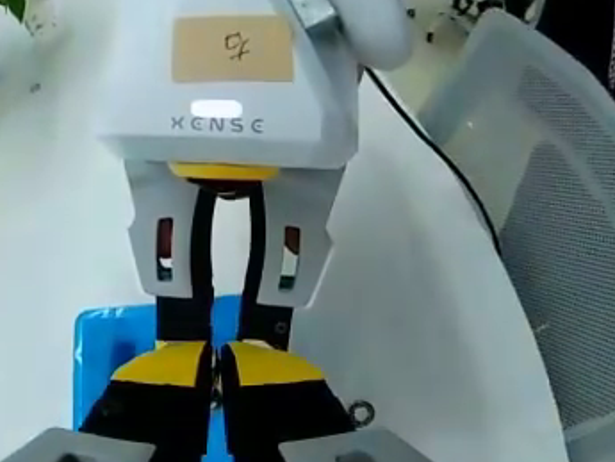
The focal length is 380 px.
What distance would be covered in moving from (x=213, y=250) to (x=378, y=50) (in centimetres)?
24.4

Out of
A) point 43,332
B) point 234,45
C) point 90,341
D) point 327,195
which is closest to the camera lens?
point 234,45

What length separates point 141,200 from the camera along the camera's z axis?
13.9cm

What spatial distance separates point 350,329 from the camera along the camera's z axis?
10.86 inches

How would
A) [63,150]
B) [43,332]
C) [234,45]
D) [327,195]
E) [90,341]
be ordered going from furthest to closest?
1. [63,150]
2. [43,332]
3. [90,341]
4. [327,195]
5. [234,45]

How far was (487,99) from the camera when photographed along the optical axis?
362mm

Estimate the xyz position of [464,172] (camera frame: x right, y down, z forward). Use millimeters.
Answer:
(182, -59, 404)

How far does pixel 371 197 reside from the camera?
347mm

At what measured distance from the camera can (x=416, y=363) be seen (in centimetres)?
26.5

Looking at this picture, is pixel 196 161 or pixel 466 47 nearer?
pixel 196 161

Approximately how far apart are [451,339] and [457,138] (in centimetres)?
23.1

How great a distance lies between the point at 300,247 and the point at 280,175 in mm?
30

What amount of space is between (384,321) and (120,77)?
256 mm

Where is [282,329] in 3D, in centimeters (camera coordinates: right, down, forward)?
(-0.9, 4.2, 15.8)

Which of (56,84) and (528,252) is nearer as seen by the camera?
(528,252)

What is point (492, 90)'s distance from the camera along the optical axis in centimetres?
35.4

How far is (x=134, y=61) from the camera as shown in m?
0.07

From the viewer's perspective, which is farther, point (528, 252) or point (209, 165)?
point (528, 252)

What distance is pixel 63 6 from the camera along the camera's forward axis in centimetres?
57.2

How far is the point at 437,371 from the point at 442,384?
0.01 metres

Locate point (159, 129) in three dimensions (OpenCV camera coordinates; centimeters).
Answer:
(-3.0, -2.1, 7.1)

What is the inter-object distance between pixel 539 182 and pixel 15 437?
0.51m

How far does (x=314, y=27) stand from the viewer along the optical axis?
81mm
